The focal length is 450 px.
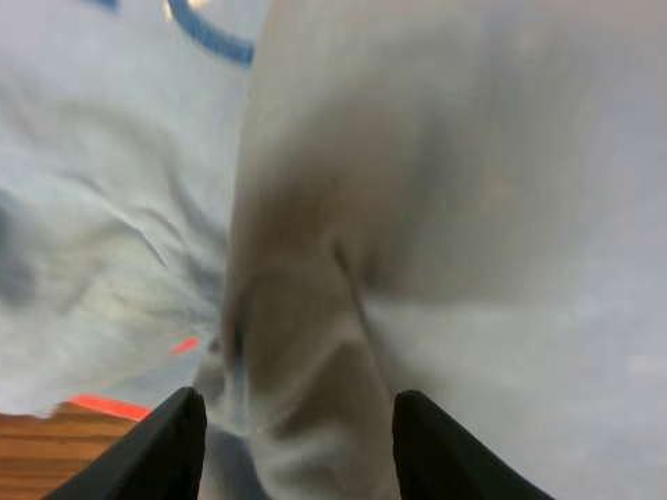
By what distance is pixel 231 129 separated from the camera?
15.7cm

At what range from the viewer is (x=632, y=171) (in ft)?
0.50

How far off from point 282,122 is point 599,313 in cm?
12.6

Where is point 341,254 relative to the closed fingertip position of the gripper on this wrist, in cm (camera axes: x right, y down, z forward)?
(1.0, -3.3, 6.3)

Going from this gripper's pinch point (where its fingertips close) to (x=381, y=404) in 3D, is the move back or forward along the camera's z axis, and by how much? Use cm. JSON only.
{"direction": "forward", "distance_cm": 6.8}

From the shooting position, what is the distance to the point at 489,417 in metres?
0.17

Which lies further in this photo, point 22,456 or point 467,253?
point 22,456

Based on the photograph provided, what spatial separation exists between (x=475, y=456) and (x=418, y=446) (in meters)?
0.01

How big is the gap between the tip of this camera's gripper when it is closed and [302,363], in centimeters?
6.4

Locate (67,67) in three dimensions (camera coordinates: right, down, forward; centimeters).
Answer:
(-9.7, -6.7, 15.5)

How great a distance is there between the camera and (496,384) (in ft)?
0.55

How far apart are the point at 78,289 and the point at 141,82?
0.08 meters

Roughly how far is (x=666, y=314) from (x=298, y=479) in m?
0.14

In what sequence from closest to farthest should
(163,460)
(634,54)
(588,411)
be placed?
1. (163,460)
2. (634,54)
3. (588,411)

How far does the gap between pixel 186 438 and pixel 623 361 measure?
0.15 meters

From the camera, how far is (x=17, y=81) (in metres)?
0.16

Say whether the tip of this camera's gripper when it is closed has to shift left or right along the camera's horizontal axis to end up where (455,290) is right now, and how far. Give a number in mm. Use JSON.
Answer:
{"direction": "right", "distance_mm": 50}

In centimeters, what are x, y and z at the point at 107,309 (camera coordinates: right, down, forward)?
(-8.7, 2.3, 16.7)

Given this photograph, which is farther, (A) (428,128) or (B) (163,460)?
(A) (428,128)

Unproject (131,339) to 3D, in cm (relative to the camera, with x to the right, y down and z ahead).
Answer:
(-7.9, 3.5, 16.9)

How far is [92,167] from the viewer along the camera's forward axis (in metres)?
0.16

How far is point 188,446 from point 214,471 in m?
0.11

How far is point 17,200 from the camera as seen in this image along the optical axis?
16.4 centimetres

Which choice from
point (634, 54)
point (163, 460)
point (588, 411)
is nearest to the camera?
point (163, 460)

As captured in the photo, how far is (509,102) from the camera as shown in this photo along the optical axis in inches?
5.91

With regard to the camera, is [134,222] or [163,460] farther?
[134,222]

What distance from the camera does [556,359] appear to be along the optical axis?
16.4cm
